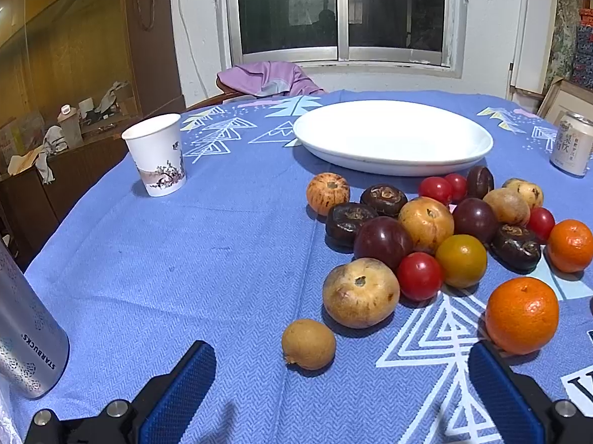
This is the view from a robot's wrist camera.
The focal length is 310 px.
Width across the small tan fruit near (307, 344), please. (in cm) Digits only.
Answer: 2.9
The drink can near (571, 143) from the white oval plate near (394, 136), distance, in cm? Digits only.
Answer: 27.2
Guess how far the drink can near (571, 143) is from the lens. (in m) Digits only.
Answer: 0.335
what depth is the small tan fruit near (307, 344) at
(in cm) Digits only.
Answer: 15.2
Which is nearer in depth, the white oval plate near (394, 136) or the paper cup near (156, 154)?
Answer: paper cup
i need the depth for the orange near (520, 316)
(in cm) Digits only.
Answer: 14.5
